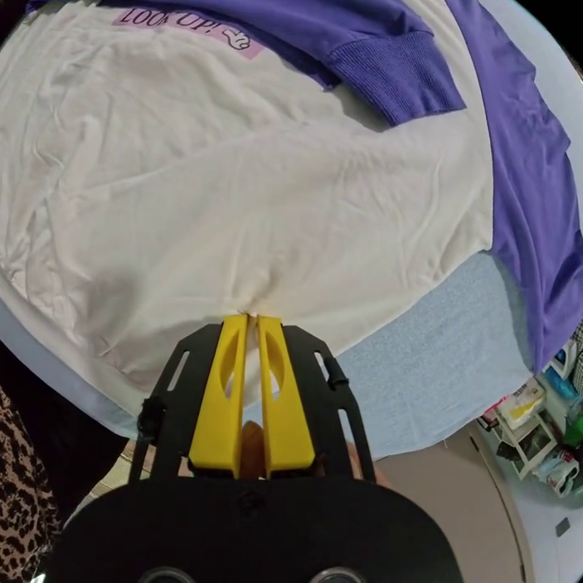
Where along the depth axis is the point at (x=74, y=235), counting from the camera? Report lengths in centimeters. 14.4 centimeters
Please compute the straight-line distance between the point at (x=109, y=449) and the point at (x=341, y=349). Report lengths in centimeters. 44.2 centimeters
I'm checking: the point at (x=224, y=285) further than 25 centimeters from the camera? no
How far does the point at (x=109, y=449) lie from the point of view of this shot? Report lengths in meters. 0.266 meters
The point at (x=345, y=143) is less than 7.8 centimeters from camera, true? no
